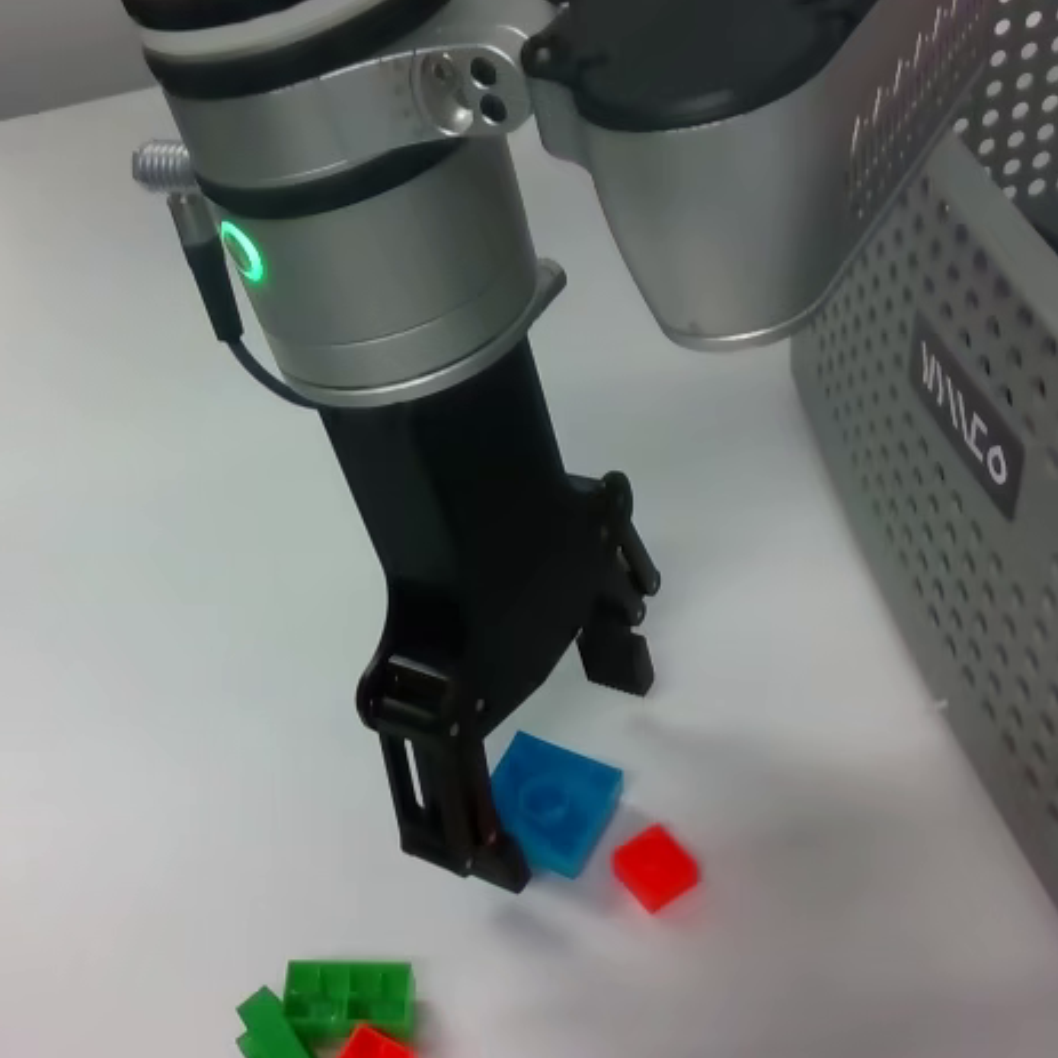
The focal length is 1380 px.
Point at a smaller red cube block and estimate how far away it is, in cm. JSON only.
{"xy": [652, 867], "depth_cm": 35.3}
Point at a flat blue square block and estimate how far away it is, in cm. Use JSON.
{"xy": [554, 807], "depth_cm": 36.9}
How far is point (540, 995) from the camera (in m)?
0.34
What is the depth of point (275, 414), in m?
0.52
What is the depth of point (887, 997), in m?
0.33
